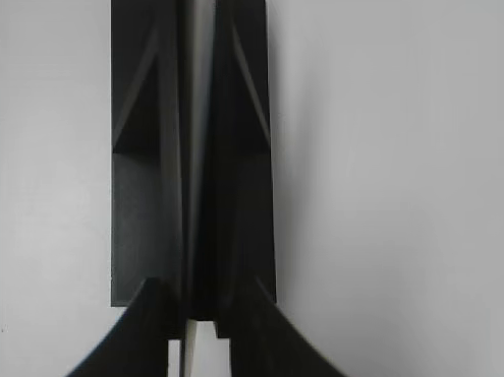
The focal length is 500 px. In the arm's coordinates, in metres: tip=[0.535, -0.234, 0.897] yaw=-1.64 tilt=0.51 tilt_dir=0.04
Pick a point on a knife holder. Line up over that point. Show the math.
Knife holder: at (140, 215)
Where the gripper would land: (211, 280)
Error right in the image ≈ -0.032 m
Error up in the image ≈ 0.031 m
Image right, in the arm's axes = (cos(yaw), sin(yaw)) = (cos(-1.64), sin(-1.64)) = (-0.069, -0.998)
Image up, in the arm's axes = (-sin(yaw), cos(yaw)) = (0.998, -0.069)
Move = error right × image right + error up × image up = -0.032 × (-0.069, -0.998) + 0.031 × (0.998, -0.069) = (0.033, 0.030) m
Goal = tip + move = (0.535, -0.234) + (0.033, 0.030) = (0.568, -0.204) m
Distance to move = √(0.033² + 0.030²) = 0.045 m
Already lined up (within 0.02 m)? 0.045 ≥ 0.02, so no
